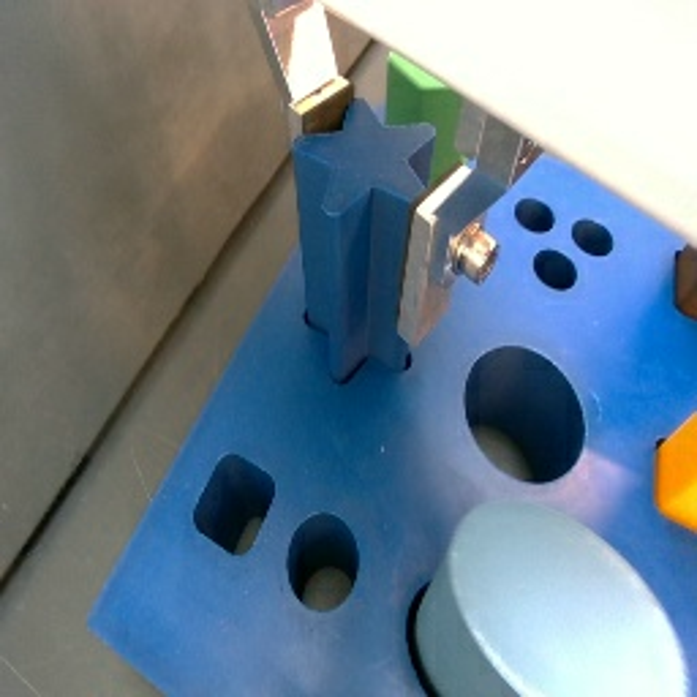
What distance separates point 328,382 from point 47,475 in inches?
5.23

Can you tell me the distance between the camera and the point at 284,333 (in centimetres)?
17.9

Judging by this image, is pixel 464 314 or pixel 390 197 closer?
pixel 390 197

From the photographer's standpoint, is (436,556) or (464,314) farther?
(464,314)

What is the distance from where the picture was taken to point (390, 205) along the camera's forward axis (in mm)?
122

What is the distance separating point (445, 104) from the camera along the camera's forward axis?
17.1cm

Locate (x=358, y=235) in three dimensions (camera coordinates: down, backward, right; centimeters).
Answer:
(-2.6, -12.7, 0.5)

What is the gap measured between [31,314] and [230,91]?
152mm

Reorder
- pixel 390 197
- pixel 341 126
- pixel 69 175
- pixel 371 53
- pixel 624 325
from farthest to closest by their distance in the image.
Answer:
pixel 371 53
pixel 69 175
pixel 624 325
pixel 341 126
pixel 390 197

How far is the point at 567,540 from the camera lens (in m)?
0.09

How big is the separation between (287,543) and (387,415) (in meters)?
0.05

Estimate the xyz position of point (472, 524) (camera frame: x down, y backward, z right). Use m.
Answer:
(0.029, -0.097, 0.030)

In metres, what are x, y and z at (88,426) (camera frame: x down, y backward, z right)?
(0.027, -0.203, -0.121)

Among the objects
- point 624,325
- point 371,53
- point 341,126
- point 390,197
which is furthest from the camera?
point 371,53

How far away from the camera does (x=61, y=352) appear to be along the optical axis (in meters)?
0.20

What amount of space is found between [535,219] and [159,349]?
20.7cm

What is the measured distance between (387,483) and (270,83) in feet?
0.76

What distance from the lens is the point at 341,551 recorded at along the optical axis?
16.1 centimetres

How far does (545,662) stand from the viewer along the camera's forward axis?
0.08 m

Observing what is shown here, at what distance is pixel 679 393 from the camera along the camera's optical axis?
164 mm

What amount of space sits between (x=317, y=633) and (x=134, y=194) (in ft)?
0.62

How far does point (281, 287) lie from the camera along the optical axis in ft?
0.62

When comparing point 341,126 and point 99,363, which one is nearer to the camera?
point 341,126
